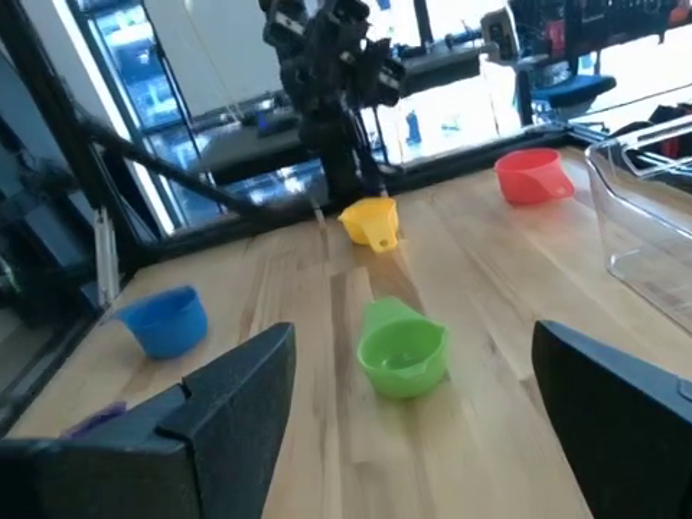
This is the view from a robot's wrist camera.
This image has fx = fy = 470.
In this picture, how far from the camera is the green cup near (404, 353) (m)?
Its depth is about 0.375m.

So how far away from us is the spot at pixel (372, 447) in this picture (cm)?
Maybe 31.0cm.

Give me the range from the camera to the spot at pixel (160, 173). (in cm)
I'd say 72.2cm.

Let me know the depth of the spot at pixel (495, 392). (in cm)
That's 31.9cm.

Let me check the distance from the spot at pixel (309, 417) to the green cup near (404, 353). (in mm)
Looks like 89mm.

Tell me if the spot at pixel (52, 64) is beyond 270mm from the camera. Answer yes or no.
yes

